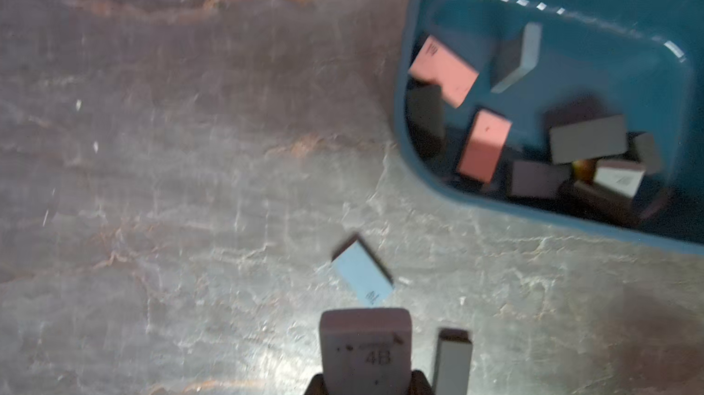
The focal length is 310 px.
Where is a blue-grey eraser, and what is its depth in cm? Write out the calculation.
Position in the image: (358, 268)
Opposite edges: (344, 251), (382, 300)
Apparent span = √((382 − 344)² + (300 − 251)²) = 62 px
Actual span ≈ 4.4 cm
Distance = focal length × actual span ÷ apparent span = 310 × 4.4 ÷ 62 = 22.0 cm
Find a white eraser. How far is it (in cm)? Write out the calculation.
Position in the image: (364, 337)
Opposite edges: (326, 389), (408, 385)
Apparent span = √((408 − 326)² + (389 − 385)²) = 82 px
Actual span ≈ 2.2 cm
Distance = focal length × actual span ÷ apparent span = 310 × 2.2 ÷ 82 = 8.3 cm
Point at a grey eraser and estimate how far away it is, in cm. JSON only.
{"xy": [598, 137], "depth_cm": 21.1}
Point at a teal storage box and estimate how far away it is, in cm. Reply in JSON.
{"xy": [674, 22], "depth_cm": 22.3}
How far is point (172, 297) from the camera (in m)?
0.23
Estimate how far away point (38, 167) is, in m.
0.22
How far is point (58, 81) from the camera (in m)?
0.21
